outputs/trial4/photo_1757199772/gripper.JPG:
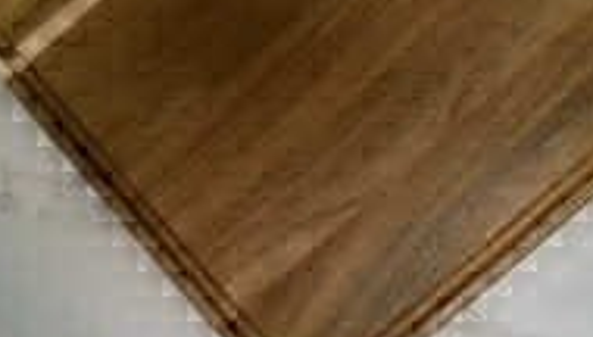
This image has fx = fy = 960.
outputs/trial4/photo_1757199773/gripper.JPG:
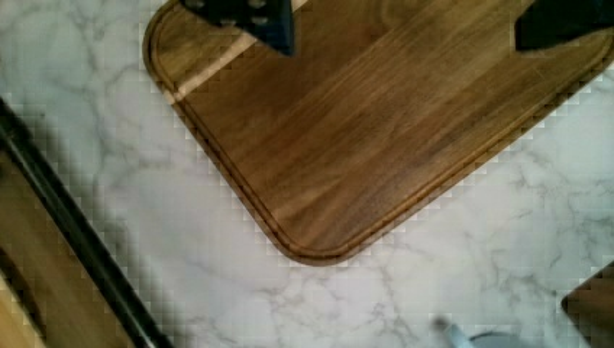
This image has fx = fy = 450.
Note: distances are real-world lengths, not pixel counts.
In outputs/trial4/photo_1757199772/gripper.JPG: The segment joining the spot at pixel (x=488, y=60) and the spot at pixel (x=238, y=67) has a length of 0.12 meters.
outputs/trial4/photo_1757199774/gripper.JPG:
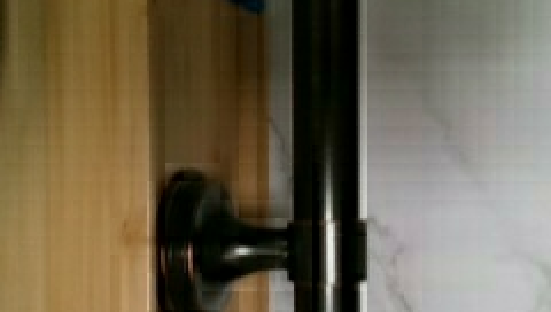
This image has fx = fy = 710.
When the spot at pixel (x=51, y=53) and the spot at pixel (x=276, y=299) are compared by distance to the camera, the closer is the spot at pixel (x=51, y=53).
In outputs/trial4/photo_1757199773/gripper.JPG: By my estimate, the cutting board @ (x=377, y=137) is 0.42 meters from the camera.
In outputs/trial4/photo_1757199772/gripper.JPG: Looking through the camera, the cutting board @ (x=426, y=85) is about 0.45 meters away.
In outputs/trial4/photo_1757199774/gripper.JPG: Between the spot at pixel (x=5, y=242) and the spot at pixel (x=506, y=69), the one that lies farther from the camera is the spot at pixel (x=506, y=69).
